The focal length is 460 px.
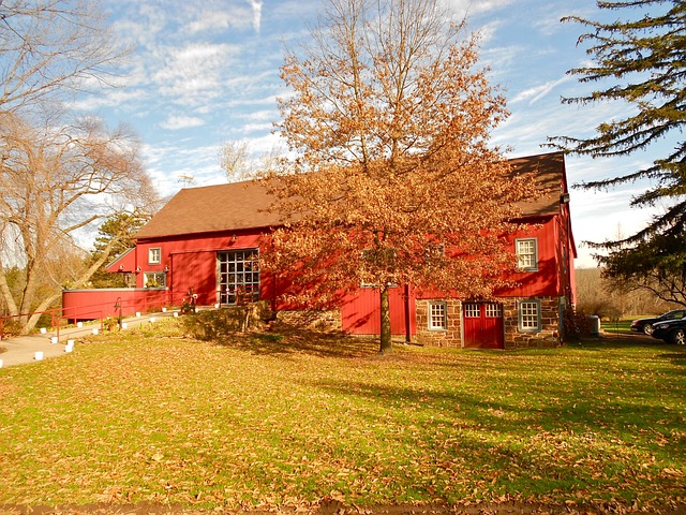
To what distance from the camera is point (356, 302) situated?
22953 millimetres

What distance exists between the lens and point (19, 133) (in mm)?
11070

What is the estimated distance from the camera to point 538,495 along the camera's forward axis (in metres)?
5.40

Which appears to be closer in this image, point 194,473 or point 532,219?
point 194,473

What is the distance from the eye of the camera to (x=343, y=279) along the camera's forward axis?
14.9 meters

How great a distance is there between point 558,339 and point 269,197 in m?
16.8

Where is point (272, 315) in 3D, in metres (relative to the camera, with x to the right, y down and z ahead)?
(-3.66, 3.05, 24.14)

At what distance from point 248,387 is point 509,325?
13863mm

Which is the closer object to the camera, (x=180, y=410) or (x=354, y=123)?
(x=180, y=410)

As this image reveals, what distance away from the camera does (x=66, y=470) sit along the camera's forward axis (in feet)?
21.0

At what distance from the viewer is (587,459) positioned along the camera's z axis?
252 inches

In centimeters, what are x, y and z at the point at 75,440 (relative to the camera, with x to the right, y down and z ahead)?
(-431, 295, 746)

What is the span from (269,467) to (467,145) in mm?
11953

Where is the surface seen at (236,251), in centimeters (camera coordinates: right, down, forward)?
(-586, -32, 2541)

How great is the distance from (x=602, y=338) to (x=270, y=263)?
18603mm

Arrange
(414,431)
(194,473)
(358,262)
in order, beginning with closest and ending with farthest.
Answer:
(194,473) → (414,431) → (358,262)

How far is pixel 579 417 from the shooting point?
335 inches

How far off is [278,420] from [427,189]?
823 centimetres

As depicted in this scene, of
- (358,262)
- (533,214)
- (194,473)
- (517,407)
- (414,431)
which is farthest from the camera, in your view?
(533,214)

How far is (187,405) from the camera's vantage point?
9.58m

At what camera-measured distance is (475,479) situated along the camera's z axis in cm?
588

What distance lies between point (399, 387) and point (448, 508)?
248 inches

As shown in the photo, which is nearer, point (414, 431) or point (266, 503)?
point (266, 503)
